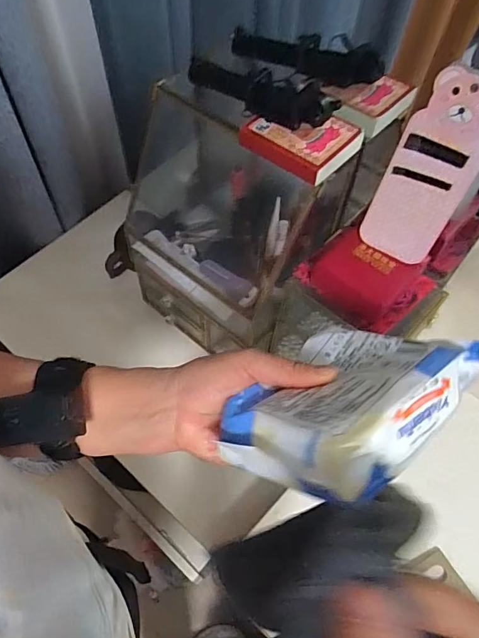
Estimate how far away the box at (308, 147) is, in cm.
44.7
